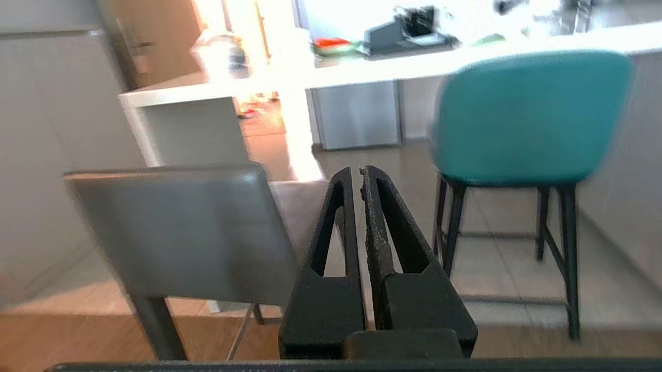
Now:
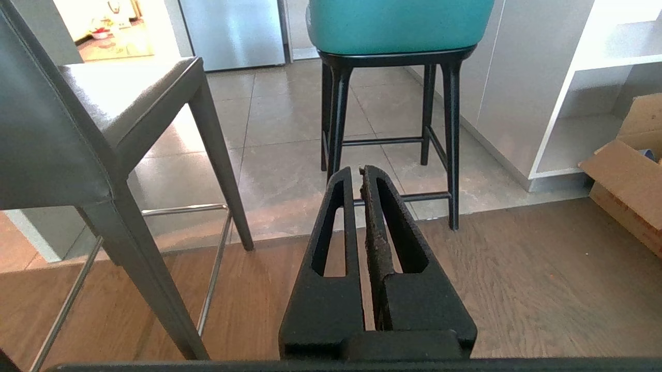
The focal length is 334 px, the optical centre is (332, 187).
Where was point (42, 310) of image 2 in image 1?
[207, 352]
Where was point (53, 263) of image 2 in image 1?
[214, 313]
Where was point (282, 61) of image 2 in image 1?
[396, 141]
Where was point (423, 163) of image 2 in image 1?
[538, 259]
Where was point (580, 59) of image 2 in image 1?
out of view
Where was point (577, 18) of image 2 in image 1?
out of view
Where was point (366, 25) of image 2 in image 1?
[484, 159]
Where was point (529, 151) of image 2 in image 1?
out of view
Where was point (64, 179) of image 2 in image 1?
[278, 291]
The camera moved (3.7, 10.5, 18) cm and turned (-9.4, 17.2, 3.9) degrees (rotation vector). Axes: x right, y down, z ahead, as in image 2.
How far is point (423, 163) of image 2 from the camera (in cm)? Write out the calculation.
Same point in image 1: (538, 259)
Lens distortion: small
Without the rotation = (538, 259) rotated by (9.4, -17.2, -3.9) degrees = (418, 189)
Disparity in y = 189 − 163 = 26 px
Pixels from centre = 189 − 187 = 2 px
Depth = (focal length × move down − pixels from centre × move ahead) ÷ disparity = (334 × 10.5 − 2 × 18) ÷ 26 = (3507 − 36) ÷ 26 = 3471 ÷ 26 = 133.5 cm
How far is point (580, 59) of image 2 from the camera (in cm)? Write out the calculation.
Same point in image 1: out of view, so can't triangulate
Depth by eye ≈ 83.9 cm
